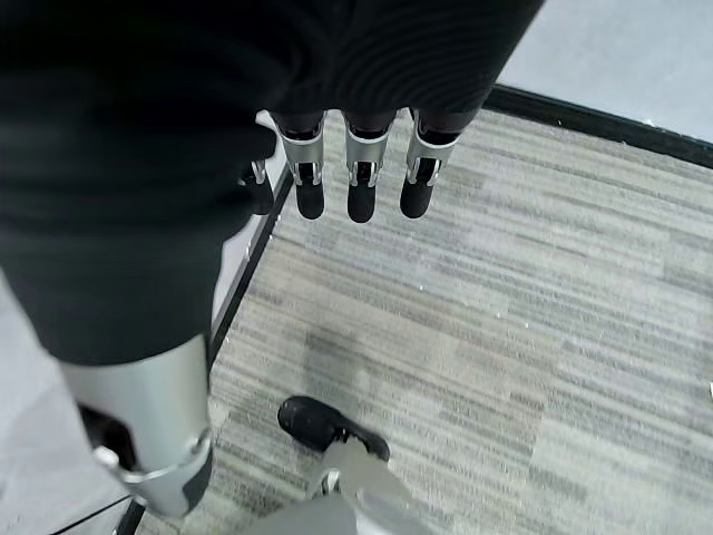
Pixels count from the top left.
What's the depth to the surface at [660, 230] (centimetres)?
59.1

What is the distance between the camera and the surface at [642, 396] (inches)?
21.3

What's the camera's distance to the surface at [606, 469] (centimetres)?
52.5

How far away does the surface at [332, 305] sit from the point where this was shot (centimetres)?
61.9

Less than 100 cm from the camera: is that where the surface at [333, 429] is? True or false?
True.

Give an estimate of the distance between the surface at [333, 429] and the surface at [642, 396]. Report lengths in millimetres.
484

